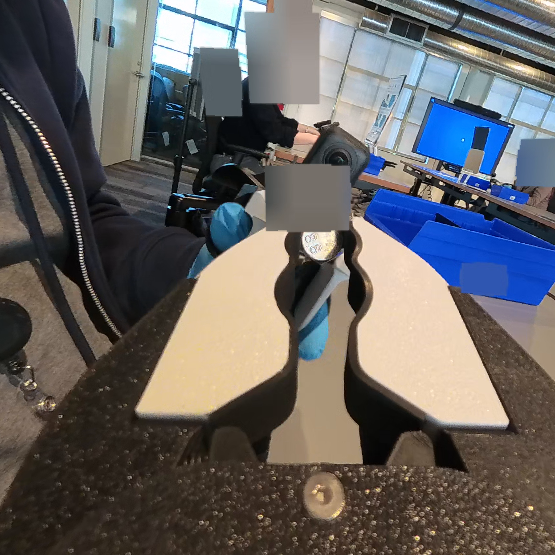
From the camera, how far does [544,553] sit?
45 millimetres

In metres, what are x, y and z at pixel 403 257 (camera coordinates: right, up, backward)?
(0.039, 0.007, -0.102)

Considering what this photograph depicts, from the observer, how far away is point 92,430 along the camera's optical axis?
68 millimetres

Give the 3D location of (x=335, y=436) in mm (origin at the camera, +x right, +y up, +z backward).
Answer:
(42, -104, -250)

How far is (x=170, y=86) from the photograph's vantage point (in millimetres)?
4252

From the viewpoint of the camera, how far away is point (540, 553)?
45 mm

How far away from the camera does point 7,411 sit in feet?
0.668

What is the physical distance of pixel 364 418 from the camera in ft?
0.247

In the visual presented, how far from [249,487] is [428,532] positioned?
0.081 feet

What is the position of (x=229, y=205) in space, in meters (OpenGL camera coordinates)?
(-0.027, 0.047, -0.228)

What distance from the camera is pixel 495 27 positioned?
13.159 ft

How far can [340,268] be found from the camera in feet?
0.538

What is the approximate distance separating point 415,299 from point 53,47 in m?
0.364

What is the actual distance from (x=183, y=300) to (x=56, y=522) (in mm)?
46

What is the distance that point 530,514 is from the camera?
0.159 feet
